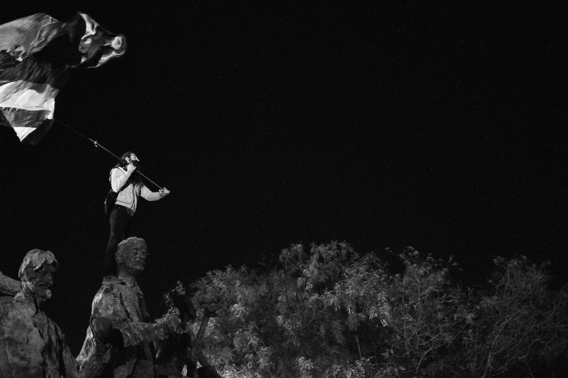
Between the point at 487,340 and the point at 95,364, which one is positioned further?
the point at 487,340

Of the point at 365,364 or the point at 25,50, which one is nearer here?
the point at 25,50

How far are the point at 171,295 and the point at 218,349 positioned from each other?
11.7 m

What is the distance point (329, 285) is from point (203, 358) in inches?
538

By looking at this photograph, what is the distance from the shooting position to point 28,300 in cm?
485

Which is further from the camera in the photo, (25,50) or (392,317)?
(392,317)

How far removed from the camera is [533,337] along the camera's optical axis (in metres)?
19.7

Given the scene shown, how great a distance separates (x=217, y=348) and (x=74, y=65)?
12870mm

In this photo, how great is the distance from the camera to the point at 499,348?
18.9 m

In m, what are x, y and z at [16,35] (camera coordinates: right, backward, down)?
(-2.72, -6.33, -1.57)

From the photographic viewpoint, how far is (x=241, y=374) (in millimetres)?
17623

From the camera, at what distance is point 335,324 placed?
18.3 metres

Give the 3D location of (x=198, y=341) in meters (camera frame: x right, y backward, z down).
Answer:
(-0.91, -6.59, 1.62)

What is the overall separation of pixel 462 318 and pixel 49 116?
16.4m

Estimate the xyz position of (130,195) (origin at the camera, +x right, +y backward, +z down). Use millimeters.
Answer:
(-1859, -7500, 79)

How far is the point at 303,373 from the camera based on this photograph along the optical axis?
1709cm

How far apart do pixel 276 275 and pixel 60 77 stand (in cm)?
1509

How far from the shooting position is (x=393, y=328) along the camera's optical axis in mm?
19045

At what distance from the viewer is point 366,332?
19.5m

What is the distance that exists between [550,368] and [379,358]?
19.3 ft

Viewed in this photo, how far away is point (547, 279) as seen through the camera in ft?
67.2
